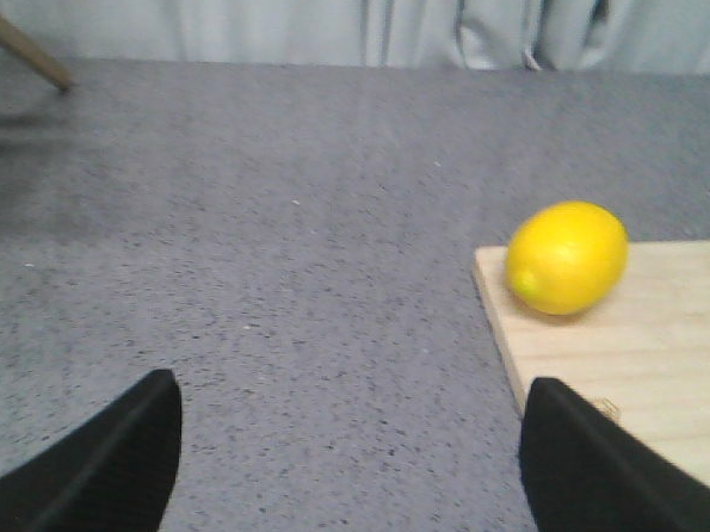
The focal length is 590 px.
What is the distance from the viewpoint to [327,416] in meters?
0.340

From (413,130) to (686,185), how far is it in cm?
24.8

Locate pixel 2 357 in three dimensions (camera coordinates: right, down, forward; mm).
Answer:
(-209, 54, 355)

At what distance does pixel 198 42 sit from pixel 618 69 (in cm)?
47.9

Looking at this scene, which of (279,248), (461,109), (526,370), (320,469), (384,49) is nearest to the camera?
(320,469)

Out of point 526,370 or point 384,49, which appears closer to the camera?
point 526,370

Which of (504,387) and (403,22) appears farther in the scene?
(403,22)

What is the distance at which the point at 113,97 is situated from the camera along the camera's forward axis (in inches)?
22.45

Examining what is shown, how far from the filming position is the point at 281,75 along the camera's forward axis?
0.625 m

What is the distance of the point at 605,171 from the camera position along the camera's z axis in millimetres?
532

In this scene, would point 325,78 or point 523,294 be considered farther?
point 325,78

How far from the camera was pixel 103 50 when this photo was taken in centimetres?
62.1

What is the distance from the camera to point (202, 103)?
57.3 centimetres

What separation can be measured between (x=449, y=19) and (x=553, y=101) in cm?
14.1

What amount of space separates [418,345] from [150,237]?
0.211 m

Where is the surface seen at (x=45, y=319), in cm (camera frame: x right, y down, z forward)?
(-19.5, 3.3, 37.7)

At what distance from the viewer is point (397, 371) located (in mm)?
364

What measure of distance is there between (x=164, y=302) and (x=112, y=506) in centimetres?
32.1

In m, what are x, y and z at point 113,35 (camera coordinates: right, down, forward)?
(-0.250, -0.240, 0.610)

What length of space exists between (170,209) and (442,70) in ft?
1.173

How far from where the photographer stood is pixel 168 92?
0.584 meters

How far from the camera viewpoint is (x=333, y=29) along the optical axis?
623mm

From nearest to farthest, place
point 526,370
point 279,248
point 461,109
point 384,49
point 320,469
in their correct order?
point 320,469 < point 526,370 < point 279,248 < point 461,109 < point 384,49
